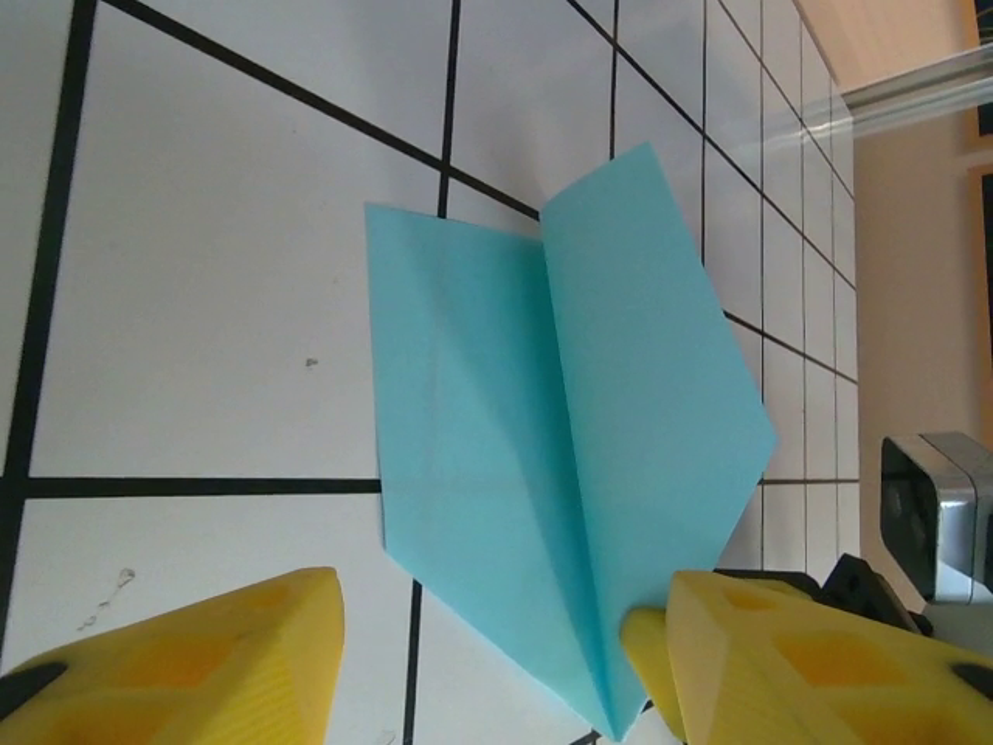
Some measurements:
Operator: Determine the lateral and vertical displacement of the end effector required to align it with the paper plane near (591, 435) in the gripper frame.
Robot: Right 32 mm, then down 40 mm.
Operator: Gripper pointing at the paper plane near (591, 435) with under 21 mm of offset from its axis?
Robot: No.
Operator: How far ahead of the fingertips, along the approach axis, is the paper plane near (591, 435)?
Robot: 112 mm.
